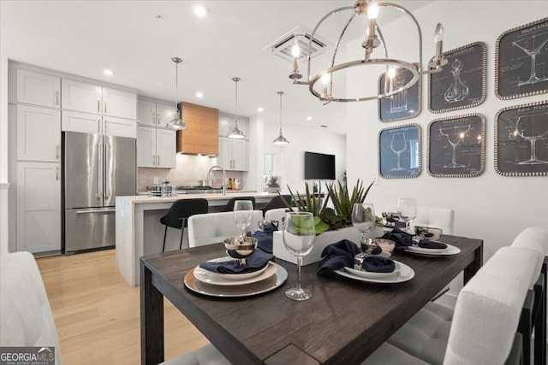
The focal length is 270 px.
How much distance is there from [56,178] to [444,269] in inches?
180

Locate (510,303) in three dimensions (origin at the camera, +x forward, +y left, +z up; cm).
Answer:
(43, -38, -20)

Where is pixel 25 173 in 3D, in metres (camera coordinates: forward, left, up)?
(3.47, 3.26, 0.12)

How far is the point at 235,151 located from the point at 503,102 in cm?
488

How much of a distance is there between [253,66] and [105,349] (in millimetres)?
3337

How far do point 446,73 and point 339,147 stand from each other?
251 inches

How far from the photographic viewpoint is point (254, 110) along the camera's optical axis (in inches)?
225

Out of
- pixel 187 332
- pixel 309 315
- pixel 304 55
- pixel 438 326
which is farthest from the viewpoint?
pixel 304 55

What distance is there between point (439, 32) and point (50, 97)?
457 centimetres

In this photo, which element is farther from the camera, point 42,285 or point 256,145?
point 256,145

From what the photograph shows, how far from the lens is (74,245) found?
12.2 feet

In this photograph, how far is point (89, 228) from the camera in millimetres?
3830

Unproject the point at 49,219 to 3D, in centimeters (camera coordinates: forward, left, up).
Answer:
(364, 309, -51)

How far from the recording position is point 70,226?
12.1 feet

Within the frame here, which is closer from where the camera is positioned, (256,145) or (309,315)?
(309,315)

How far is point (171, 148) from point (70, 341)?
3.83m

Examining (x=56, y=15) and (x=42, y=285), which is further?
(x=56, y=15)

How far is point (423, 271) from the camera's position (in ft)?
3.12

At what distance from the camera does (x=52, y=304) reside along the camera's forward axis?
221 centimetres

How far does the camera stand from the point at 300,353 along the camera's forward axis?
1.63 feet

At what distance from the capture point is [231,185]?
606 centimetres

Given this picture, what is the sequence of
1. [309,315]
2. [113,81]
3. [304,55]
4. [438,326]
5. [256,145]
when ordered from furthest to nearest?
1. [256,145]
2. [113,81]
3. [304,55]
4. [438,326]
5. [309,315]

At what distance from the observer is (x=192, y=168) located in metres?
5.66
